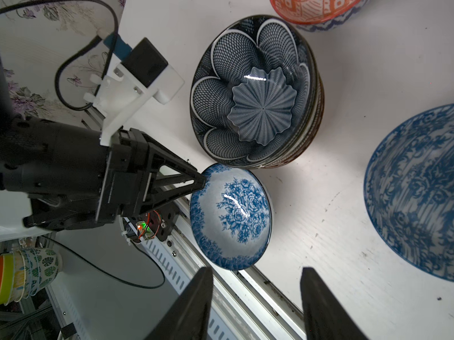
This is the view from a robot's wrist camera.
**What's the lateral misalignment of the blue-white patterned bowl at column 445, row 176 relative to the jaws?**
right: 6.7 inches

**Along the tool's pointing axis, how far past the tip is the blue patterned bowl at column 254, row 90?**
about 5.8 inches

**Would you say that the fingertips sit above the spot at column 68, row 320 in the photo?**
yes

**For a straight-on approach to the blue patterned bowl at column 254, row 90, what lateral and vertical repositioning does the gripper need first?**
right: 0.0 inches / up: 2.7 inches

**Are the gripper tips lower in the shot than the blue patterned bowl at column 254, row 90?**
yes

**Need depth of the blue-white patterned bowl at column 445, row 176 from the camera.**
about 6.6 inches

